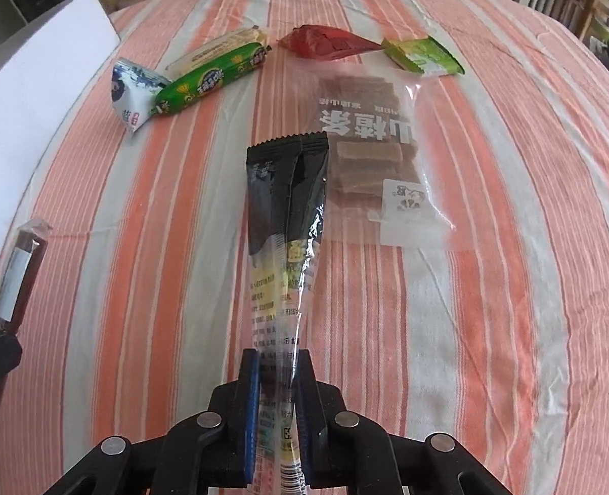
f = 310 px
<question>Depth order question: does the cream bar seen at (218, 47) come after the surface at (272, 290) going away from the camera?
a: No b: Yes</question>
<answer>b</answer>
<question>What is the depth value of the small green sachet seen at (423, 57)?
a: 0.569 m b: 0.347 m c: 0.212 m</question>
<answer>c</answer>
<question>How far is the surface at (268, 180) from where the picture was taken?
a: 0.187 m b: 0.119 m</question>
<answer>b</answer>
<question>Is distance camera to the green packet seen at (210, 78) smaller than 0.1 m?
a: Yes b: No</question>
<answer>b</answer>
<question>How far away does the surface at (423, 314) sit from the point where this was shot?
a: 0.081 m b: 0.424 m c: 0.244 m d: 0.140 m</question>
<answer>d</answer>
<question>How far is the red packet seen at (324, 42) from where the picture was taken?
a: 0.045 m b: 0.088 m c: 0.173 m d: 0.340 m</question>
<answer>c</answer>
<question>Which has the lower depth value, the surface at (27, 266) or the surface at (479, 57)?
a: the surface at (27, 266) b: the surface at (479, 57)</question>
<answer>a</answer>
